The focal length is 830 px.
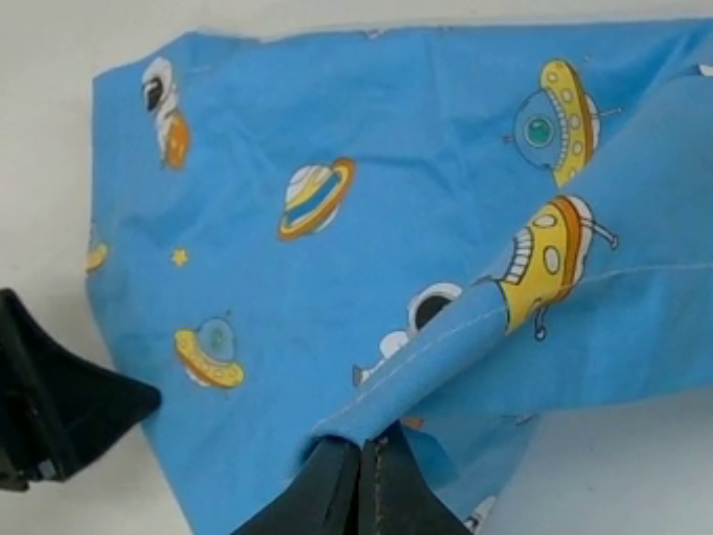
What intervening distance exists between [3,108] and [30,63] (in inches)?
1.55

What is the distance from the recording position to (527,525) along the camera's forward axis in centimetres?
36.8

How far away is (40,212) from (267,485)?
264 mm

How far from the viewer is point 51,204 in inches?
22.58

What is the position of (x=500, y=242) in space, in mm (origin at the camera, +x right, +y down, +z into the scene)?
(68, -11, 391)

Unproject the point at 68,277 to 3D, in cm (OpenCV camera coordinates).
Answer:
(-18.9, 0.8, 55.6)

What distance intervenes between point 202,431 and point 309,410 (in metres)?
0.075

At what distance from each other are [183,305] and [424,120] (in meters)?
0.182

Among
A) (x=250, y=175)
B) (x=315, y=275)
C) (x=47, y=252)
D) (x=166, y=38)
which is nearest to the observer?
(x=315, y=275)

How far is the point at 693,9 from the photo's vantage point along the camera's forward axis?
0.359 metres

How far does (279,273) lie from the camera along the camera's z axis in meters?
0.460

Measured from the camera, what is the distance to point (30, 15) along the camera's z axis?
0.612m

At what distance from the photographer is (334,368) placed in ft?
1.423

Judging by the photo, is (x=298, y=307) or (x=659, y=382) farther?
(x=298, y=307)

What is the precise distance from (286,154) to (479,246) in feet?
0.426

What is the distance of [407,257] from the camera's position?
41.8 centimetres

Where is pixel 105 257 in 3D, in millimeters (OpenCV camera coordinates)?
(-158, -6, 535)

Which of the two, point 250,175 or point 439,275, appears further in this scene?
point 250,175

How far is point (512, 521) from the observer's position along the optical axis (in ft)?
1.221

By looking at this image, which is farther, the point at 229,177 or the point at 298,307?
the point at 229,177

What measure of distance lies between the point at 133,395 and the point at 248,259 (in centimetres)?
9.8

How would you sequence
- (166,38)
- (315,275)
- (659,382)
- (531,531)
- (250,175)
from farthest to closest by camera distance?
(166,38), (250,175), (315,275), (531,531), (659,382)

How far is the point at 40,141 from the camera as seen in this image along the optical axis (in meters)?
0.588
